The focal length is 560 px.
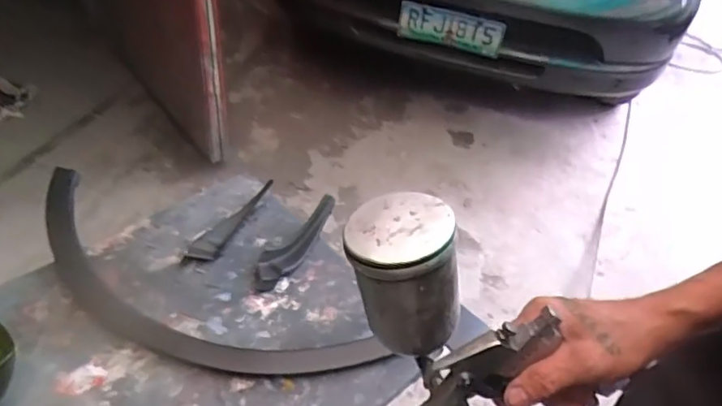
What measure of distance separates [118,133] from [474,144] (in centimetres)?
133.0

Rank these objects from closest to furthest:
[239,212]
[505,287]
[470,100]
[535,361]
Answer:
[535,361] < [239,212] < [505,287] < [470,100]

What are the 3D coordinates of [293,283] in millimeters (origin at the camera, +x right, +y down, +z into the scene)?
(-113, 134, 925)

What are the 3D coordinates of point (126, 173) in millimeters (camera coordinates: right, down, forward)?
(-781, -98, 1849)

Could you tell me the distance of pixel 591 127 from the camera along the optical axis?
227.0 centimetres

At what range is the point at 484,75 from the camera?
2099 millimetres

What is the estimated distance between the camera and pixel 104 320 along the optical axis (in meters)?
0.86

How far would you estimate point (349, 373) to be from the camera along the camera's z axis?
810mm

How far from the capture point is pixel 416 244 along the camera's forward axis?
37.1 cm

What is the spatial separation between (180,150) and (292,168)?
0.41 m

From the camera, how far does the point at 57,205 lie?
100.2 cm

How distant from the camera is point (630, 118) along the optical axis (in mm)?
2295

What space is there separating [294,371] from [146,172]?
128.5cm

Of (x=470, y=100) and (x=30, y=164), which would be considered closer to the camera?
(x=30, y=164)

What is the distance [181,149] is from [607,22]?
5.065 feet

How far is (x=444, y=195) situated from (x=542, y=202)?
0.35 metres

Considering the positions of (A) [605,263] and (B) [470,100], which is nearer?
(A) [605,263]

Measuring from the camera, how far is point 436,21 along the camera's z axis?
1.84 meters

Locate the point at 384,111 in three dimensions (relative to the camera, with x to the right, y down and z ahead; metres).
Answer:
(0.096, -0.378, 2.302)

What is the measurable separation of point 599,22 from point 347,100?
1.02 m

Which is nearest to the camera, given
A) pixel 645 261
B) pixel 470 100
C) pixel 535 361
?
pixel 535 361

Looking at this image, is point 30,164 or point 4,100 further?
point 4,100

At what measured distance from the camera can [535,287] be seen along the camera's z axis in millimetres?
1812
